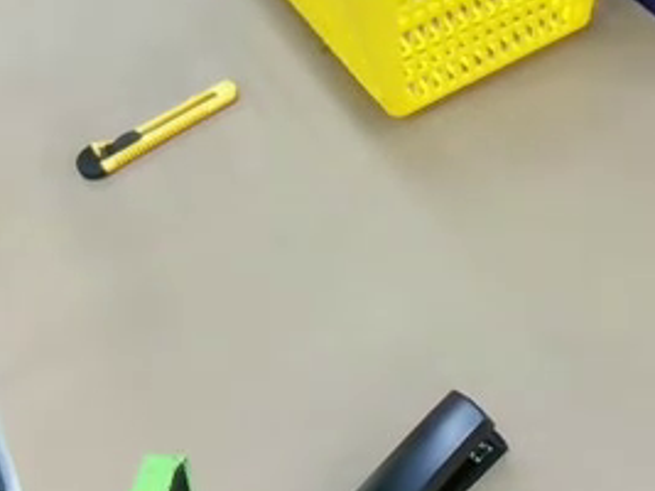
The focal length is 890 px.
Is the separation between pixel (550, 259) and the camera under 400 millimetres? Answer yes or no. No.
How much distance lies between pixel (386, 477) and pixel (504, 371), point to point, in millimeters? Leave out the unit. 113
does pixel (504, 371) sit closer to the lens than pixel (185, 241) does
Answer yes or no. Yes.
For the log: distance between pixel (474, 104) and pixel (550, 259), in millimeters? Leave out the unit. 155
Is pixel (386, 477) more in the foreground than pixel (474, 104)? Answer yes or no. Yes.
